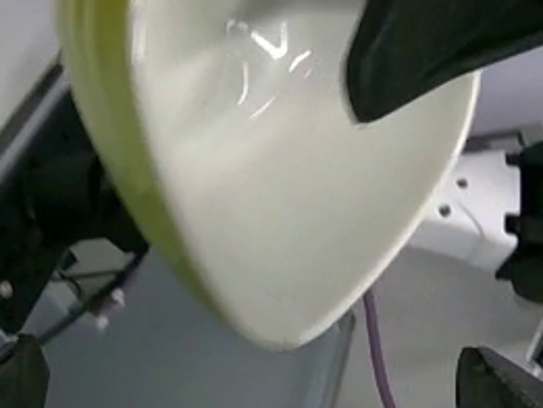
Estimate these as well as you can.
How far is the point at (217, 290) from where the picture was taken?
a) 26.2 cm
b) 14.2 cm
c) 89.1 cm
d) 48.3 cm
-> b) 14.2 cm
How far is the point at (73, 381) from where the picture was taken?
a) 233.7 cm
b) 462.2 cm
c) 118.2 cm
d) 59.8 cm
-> d) 59.8 cm
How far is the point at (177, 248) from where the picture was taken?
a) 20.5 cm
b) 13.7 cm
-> b) 13.7 cm
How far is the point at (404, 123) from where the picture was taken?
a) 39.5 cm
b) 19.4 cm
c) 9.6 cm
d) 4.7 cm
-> b) 19.4 cm
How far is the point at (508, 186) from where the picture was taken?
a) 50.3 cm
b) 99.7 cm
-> a) 50.3 cm
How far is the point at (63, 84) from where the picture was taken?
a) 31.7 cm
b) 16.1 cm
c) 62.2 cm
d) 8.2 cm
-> c) 62.2 cm
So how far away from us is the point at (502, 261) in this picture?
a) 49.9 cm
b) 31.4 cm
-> a) 49.9 cm
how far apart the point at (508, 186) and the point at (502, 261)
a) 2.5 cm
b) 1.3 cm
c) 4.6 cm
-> c) 4.6 cm
